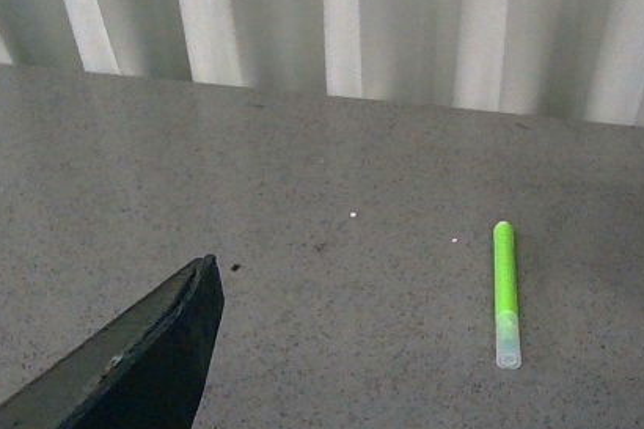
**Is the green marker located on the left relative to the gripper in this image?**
no

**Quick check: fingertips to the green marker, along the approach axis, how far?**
around 233 millimeters

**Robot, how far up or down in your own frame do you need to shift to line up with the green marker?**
236 millimeters down

